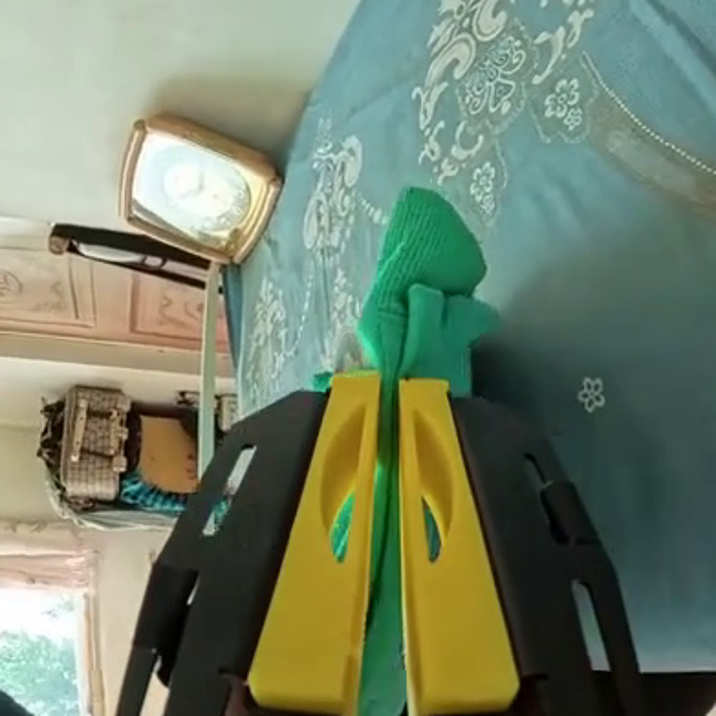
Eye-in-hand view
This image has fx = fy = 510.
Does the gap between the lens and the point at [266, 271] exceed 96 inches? no
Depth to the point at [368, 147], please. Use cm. 82.7 centimeters
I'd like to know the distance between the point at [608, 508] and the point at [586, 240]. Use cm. 21.2 centimeters
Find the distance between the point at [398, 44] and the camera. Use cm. 76.3 centimeters
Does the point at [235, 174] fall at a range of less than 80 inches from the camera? yes
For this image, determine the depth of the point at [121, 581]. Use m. 3.180 meters
